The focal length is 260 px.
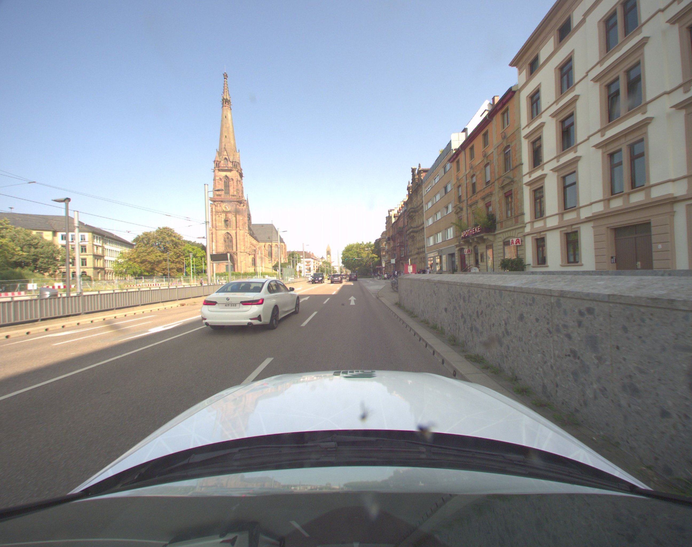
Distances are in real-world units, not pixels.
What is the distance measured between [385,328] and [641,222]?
44.5 ft

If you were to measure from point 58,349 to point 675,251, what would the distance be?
2090 cm

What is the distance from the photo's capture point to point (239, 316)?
5.87 metres

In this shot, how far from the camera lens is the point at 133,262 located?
3105 inches

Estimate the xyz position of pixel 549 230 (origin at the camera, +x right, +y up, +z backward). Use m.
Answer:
(13.24, 2.74, -17.23)

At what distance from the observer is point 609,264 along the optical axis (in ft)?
43.5

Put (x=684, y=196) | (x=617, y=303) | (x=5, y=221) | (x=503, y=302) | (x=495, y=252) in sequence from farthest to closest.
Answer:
(x=5, y=221) → (x=495, y=252) → (x=684, y=196) → (x=503, y=302) → (x=617, y=303)

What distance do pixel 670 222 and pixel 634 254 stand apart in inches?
82.6

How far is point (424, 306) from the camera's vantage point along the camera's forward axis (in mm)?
7544

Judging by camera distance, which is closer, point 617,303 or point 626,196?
point 617,303

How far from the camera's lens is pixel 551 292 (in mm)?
2668

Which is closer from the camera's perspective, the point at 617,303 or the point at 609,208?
the point at 617,303

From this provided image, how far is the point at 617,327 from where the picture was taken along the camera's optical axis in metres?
2.01

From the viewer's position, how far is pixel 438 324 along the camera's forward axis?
6.33m

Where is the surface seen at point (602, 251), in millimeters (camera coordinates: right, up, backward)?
(13128, 1068, -13478)

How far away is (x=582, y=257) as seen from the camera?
14.8 m

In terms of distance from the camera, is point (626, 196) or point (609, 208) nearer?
point (626, 196)

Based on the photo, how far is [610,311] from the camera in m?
2.07

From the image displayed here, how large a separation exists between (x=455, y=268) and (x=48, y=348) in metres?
32.9

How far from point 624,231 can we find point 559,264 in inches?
147

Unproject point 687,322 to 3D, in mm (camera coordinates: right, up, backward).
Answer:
(2062, -305, -1586)

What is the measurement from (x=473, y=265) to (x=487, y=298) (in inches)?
1049

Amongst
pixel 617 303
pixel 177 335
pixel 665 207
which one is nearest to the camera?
pixel 617 303
